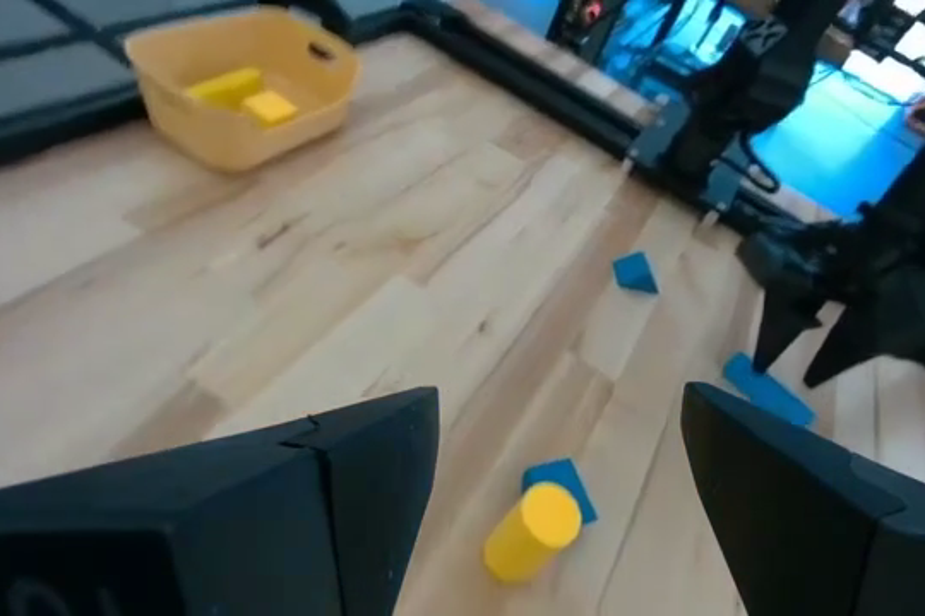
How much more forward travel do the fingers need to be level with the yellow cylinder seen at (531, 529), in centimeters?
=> 10.5
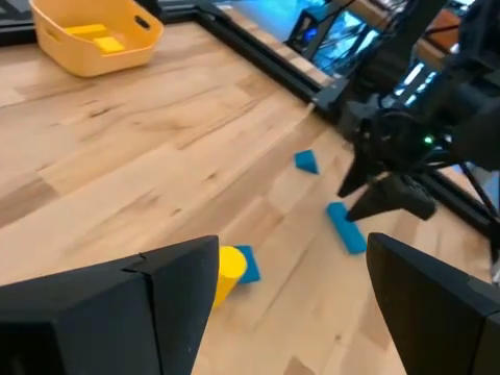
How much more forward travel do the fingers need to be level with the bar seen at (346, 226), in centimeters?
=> 32.3
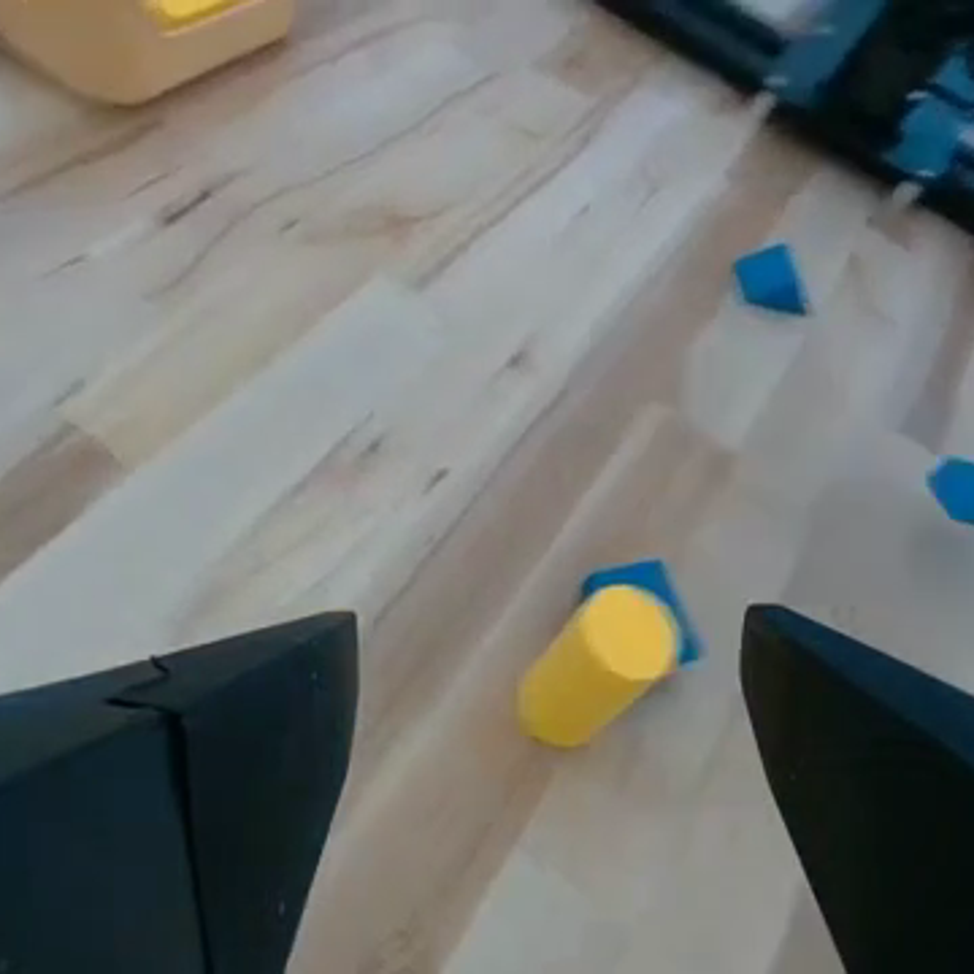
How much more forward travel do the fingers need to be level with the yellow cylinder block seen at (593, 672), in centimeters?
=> 12.3
